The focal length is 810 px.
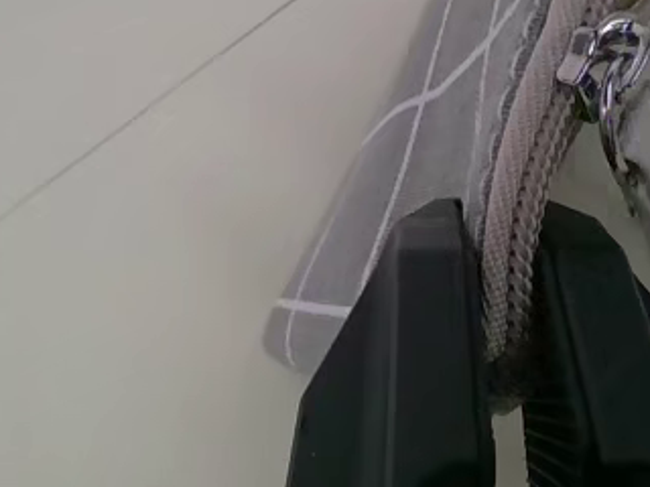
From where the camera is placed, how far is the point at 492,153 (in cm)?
7.9

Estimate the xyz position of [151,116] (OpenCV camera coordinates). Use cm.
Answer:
(-6.0, -4.4, 28.3)

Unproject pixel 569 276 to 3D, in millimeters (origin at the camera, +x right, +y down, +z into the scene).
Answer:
(22, 3, 70)

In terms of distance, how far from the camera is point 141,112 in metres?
0.287

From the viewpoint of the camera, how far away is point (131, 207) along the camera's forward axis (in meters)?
0.261

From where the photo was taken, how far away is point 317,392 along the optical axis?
70 millimetres

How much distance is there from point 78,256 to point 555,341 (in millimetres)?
216

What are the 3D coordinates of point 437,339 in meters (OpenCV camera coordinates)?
(0.009, 0.008, 0.067)

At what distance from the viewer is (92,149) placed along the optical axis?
0.288 meters

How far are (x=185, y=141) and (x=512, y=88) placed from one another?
197 mm

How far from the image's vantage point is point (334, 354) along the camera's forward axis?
72 mm

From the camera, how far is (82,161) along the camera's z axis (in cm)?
28.7

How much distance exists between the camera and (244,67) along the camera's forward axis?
0.900ft

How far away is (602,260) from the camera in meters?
0.072
